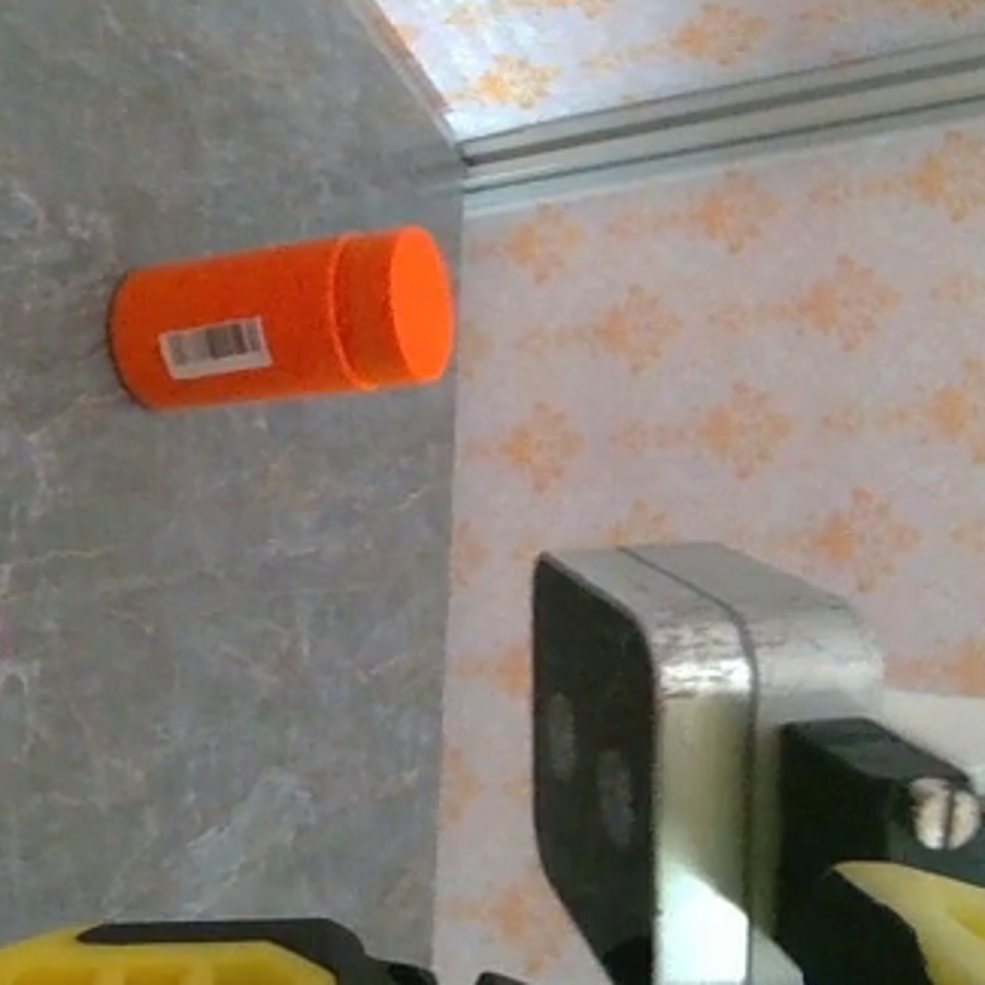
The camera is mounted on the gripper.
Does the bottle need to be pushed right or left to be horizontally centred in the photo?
Right
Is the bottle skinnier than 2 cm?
No
